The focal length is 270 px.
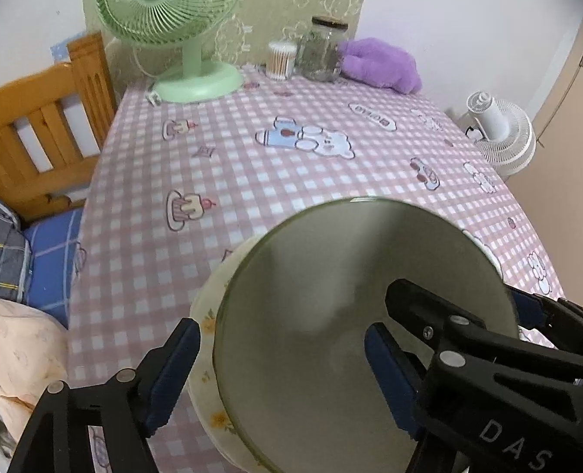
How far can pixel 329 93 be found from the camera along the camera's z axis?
0.456 m

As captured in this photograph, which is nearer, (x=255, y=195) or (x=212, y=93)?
(x=255, y=195)

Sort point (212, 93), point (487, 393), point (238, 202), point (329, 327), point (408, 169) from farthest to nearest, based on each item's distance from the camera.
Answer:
point (212, 93) → point (408, 169) → point (238, 202) → point (329, 327) → point (487, 393)

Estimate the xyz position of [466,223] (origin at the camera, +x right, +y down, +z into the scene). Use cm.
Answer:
(24.7, -2.2, 31.7)

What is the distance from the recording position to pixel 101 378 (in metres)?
0.151

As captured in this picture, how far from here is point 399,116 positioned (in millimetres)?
455

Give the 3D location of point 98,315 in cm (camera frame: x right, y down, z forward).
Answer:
(-16.7, 6.7, 17.9)

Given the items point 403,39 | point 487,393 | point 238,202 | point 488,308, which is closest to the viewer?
point 487,393

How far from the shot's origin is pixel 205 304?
0.167 meters

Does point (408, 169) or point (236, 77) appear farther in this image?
point (236, 77)

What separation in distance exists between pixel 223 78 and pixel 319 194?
29.9 cm

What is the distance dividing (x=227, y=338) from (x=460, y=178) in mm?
443

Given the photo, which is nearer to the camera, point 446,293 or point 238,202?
point 446,293

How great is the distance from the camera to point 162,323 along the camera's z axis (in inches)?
7.47

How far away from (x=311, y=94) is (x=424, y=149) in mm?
223

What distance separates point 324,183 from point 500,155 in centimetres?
70.7

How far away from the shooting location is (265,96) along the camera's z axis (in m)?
0.410

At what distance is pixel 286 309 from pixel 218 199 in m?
0.184

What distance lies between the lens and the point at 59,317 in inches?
15.79

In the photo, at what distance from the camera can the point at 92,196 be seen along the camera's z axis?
24.7 cm

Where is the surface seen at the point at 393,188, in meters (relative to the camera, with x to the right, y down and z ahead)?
(0.131, -0.063, 0.324)

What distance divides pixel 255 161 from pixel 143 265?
0.176 m

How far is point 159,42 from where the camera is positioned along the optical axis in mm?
272
